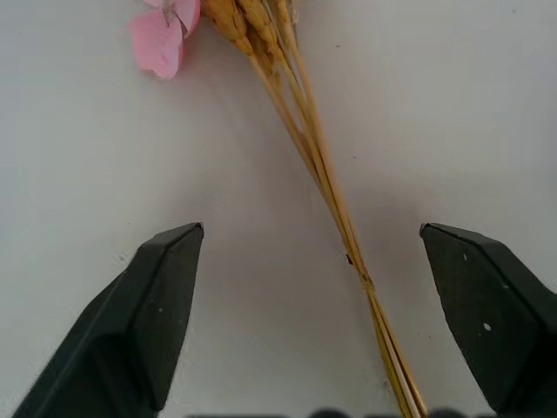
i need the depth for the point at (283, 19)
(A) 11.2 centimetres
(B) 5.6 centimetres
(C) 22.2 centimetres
(A) 11.2 centimetres
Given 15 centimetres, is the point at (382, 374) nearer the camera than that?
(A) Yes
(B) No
(A) Yes
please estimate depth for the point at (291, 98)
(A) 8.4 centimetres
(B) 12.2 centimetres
(B) 12.2 centimetres
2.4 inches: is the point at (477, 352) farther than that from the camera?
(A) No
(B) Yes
(B) Yes
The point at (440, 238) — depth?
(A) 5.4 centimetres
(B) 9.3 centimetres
(B) 9.3 centimetres
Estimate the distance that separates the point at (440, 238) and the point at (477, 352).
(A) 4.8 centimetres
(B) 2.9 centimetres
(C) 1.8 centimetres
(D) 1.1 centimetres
(B) 2.9 centimetres
